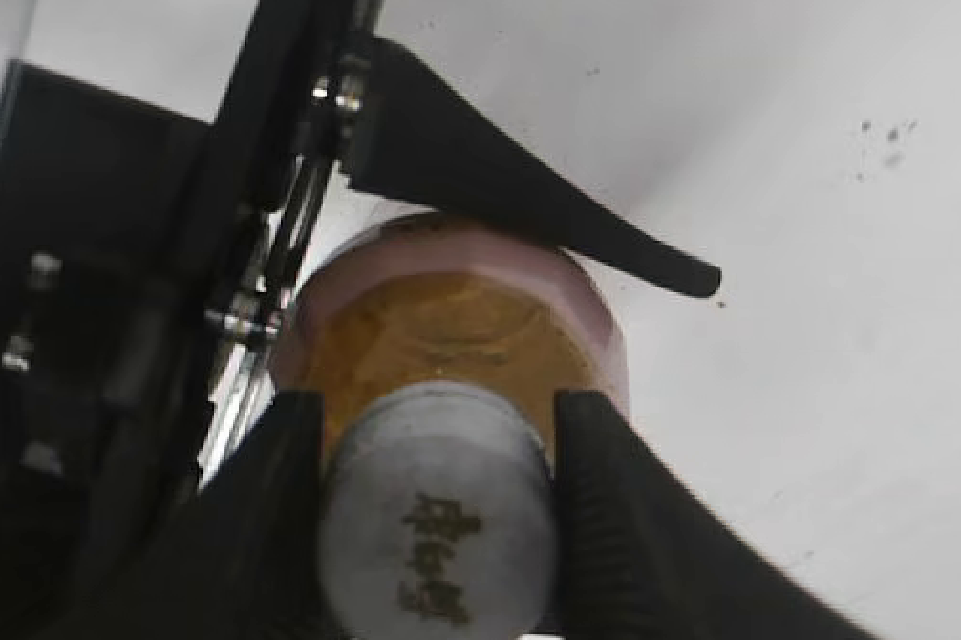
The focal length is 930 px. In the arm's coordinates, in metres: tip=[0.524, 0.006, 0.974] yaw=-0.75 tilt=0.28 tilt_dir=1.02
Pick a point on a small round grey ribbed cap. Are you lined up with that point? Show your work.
Small round grey ribbed cap: pixel (436, 526)
Going straight down, the gripper lands at: (443, 466)
Error right in the picture: about 0.000 m
Error up in the picture: about -0.001 m
Picture right, in the arm's axes = (cos(yaw), sin(yaw)) = (cos(-0.75), sin(-0.75)) = (0.732, -0.682)
Picture up, in the arm's axes = (-sin(yaw), cos(yaw)) = (0.682, 0.732)
Move = error right * picture right + error up * picture up = 0.000 * (0.732, -0.682) + (-0.001) * (0.682, 0.732) = (-0.001, -0.001) m
Target = tip + move = (0.524, 0.006) + (-0.001, -0.001) = (0.523, 0.005) m
Length of the move = sqrt((-0.001)^2 + (-0.001)^2) = 0.001 m
Lined up (within 0.02 m)? 0.001 < 0.02, so yes
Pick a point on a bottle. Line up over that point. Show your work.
Bottle: pixel (440, 329)
Going straight down, the gripper lands at: (443, 466)
Error right in the picture: about -0.002 m
Error up in the picture: about 0.012 m
Picture right, in the arm's axes = (cos(yaw), sin(yaw)) = (cos(-0.75), sin(-0.75)) = (0.732, -0.682)
Picture up, in the arm's axes = (-sin(yaw), cos(yaw)) = (0.682, 0.732)
Move = error right * picture right + error up * picture up = -0.002 * (0.732, -0.682) + 0.012 * (0.682, 0.732) = (0.007, 0.010) m
Target = tip + move = (0.524, 0.006) + (0.007, 0.010) = (0.531, 0.016) m
Length of the move = sqrt(0.007^2 + 0.010^2) = 0.012 m
Lined up before moving (within 0.02 m)? 0.012 < 0.02, so yes
